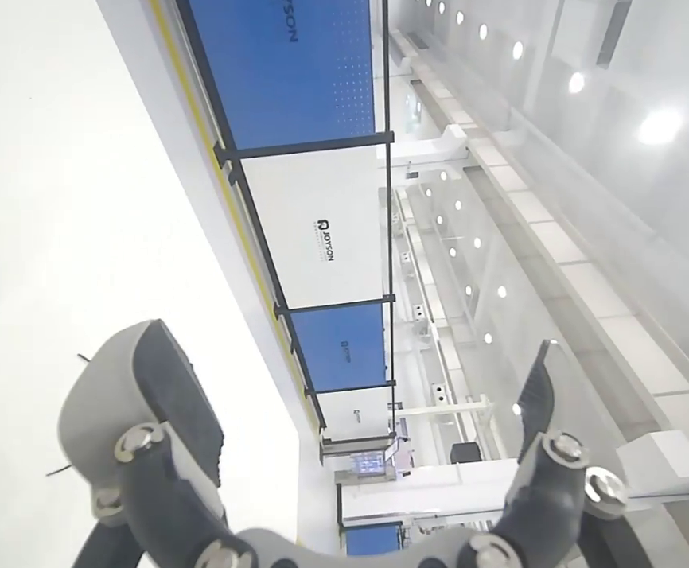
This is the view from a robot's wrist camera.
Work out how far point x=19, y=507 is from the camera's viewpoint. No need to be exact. 20 centimetres
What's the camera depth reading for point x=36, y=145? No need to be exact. 26 centimetres
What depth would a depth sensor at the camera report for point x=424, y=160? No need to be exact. 544 centimetres
